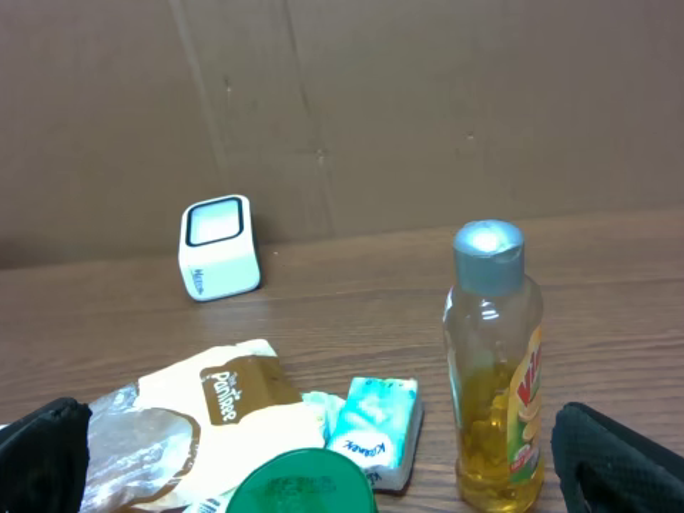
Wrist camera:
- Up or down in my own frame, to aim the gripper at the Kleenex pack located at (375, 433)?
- down
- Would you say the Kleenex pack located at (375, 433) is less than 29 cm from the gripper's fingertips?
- yes
